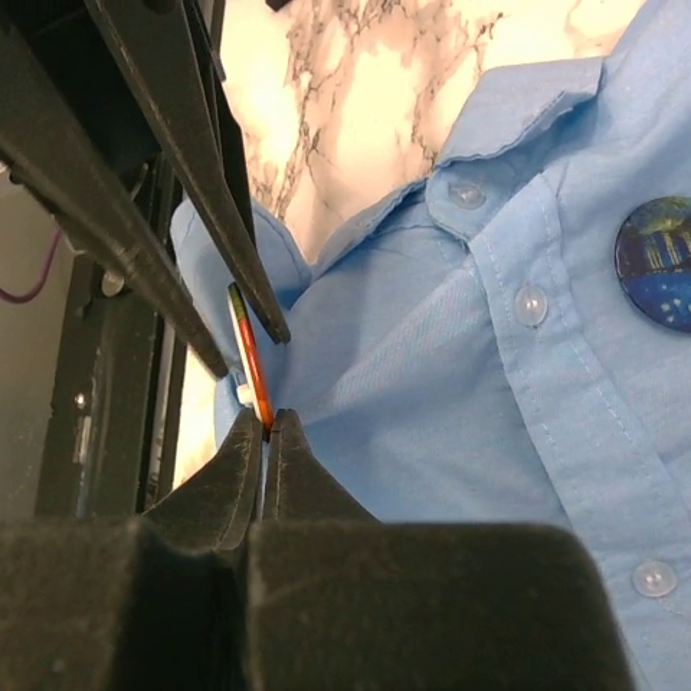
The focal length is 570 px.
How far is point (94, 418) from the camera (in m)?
0.43
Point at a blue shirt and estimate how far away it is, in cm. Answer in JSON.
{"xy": [452, 402], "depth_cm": 20.4}
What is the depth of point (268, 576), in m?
0.03
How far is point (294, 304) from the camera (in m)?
0.23
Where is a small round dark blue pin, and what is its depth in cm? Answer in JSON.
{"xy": [688, 258], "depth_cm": 18.4}
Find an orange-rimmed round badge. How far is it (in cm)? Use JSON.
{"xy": [238, 305], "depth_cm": 13.3}
